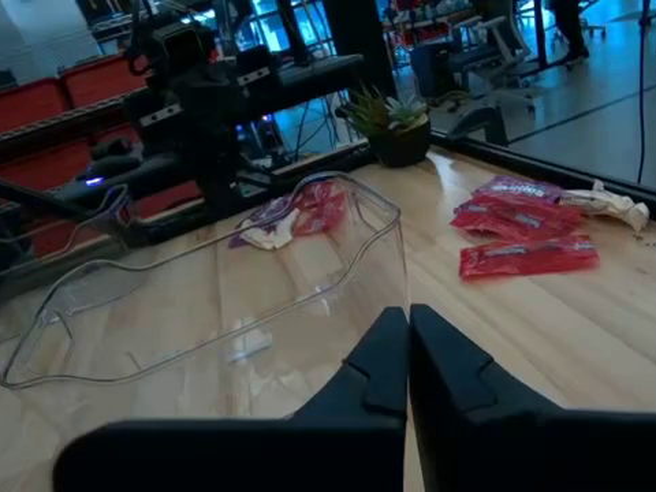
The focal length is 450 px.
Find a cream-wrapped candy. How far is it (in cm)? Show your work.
Location: (599, 202)
Endpoints: (574, 190), (648, 217)
Span in pixels = √((648 - 574)² + (217 - 190)²) = 79 px
Real span ≈ 7.0 cm
Distance = focal length × real span / span in pixels = 450 × 7.0 / 79 = 39.9 cm
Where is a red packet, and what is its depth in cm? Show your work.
Location: (556, 254)
Endpoints: (461, 263), (596, 251)
Span in pixels = √((596 - 461)² + (263 - 251)²) = 136 px
Real span ≈ 10.8 cm
Distance = focal length × real span / span in pixels = 450 × 10.8 / 136 = 35.7 cm
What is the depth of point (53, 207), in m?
0.647
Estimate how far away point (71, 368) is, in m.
0.444
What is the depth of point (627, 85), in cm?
386.5
